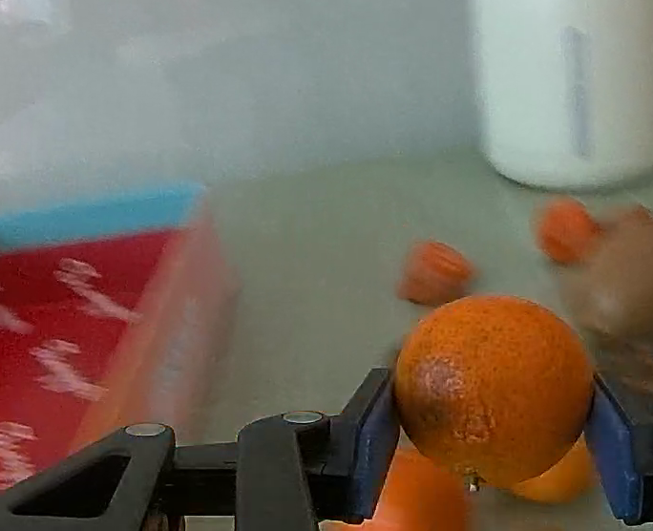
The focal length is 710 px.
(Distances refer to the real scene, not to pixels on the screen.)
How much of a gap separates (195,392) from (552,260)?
0.181 m

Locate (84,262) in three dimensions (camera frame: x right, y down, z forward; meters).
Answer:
(-0.137, 0.000, 0.385)

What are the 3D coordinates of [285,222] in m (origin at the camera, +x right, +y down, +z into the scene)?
(-0.026, -0.027, 0.451)

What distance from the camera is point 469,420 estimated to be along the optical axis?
11.7 centimetres

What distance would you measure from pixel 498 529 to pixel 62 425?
0.190m

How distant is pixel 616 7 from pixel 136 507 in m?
0.378

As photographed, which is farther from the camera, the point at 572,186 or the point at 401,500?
the point at 572,186

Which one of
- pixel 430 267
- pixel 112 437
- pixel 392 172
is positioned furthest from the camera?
pixel 392 172

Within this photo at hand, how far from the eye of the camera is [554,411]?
0.383ft

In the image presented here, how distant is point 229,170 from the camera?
55.9cm

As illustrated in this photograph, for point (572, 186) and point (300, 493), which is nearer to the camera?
point (300, 493)

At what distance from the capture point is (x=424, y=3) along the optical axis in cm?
49.0

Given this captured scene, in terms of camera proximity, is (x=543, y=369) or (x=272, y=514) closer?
(x=272, y=514)

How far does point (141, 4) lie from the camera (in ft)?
1.673

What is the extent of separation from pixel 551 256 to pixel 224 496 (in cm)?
27.2

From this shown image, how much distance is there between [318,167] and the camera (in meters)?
0.552

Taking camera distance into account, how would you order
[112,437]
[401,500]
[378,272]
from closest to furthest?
1. [112,437]
2. [401,500]
3. [378,272]

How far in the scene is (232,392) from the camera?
300mm

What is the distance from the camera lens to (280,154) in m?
0.550

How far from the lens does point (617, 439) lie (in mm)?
102

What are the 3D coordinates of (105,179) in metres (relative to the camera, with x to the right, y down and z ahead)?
(-0.186, -0.068, 0.572)

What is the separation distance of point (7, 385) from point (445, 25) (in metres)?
0.378

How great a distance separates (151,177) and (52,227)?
0.194 meters
